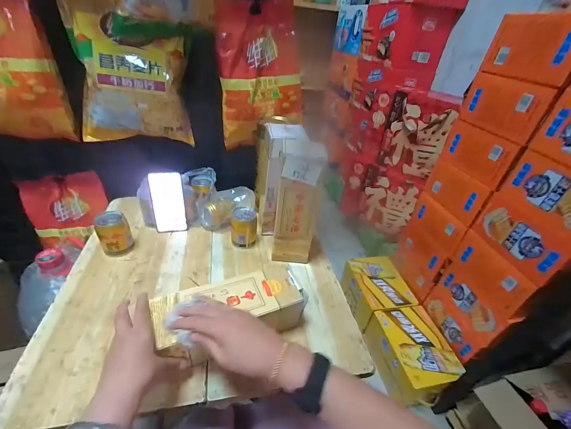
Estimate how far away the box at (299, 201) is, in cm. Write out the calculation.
Opposite edges: (308, 140), (288, 262)
Physical size ≈ 28.5 cm
Size in the image = √((308 - 288)² + (262 - 140)²) = 124 px
Focal length ≈ 270 px
Distance from the camera = focal length × physical size / size in the image = 270 × 28.5 / 124 = 62.1 cm
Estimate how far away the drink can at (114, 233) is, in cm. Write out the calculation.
Opposite edges: (105, 211), (123, 255)
Physical size ≈ 10.9 cm
Size in the image = √((123 - 105)² + (255 - 211)²) = 48 px
Distance from the camera = focal length × physical size / size in the image = 270 × 10.9 / 48 = 61.3 cm
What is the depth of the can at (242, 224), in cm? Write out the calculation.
Opposite edges: (244, 206), (244, 247)
Physical size ≈ 10.4 cm
Size in the image = 247 - 206 = 41 px
Distance from the camera = focal length × physical size / size in the image = 270 × 10.4 / 41 = 68.5 cm
